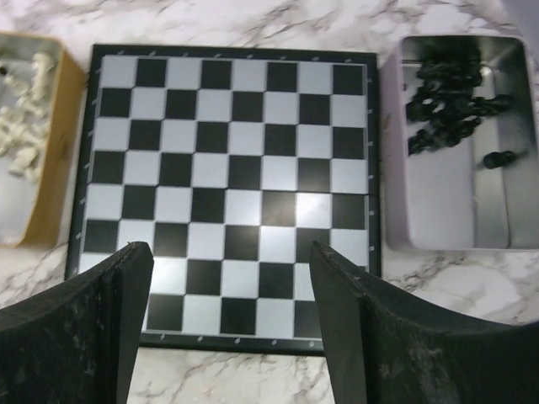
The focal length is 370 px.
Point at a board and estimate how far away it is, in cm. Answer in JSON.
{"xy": [228, 174], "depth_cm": 33.5}
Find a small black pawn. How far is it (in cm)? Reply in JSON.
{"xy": [496, 159], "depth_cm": 34.3}
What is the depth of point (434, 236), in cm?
34.1
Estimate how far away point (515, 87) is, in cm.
33.1
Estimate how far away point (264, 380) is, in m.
0.32
